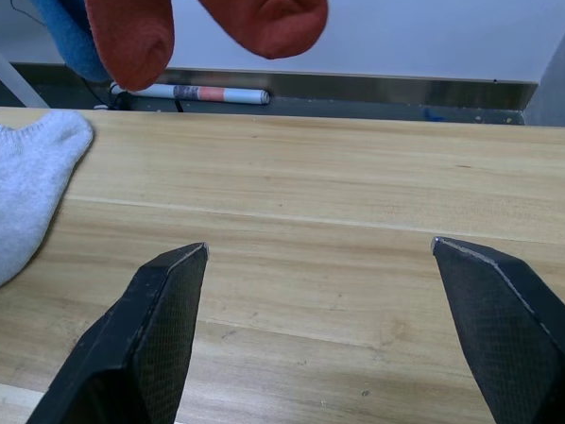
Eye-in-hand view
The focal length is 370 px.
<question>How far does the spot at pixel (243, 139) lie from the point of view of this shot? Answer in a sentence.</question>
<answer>It's about 33.6 centimeters away.</answer>
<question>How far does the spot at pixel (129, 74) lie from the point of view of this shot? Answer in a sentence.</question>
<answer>It's about 29.6 centimeters away.</answer>
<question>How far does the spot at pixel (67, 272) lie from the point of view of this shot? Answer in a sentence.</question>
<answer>It's about 28.2 centimeters away.</answer>
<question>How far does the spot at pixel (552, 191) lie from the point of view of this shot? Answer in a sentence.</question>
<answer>It's about 27.1 centimeters away.</answer>
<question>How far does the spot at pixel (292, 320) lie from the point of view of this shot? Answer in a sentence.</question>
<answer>It's about 24.2 centimeters away.</answer>
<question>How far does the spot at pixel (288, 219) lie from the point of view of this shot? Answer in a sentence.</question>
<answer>It's about 28.6 centimeters away.</answer>
